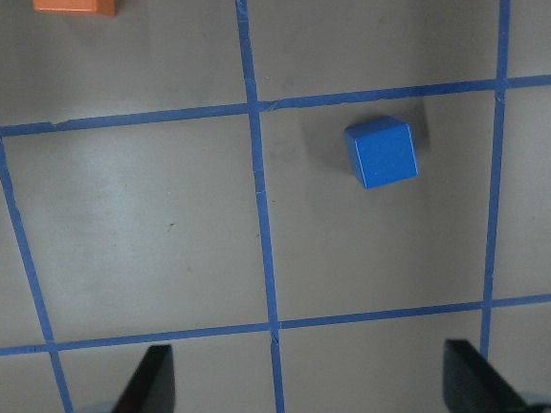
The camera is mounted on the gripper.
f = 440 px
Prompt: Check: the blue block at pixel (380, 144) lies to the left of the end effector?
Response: nope

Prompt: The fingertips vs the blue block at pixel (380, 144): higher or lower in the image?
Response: lower

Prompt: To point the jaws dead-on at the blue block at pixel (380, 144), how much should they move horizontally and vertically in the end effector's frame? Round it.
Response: right: 8 cm / up: 7 cm

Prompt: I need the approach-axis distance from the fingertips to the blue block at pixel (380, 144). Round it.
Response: approx. 23 cm

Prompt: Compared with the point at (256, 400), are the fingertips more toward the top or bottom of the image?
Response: top

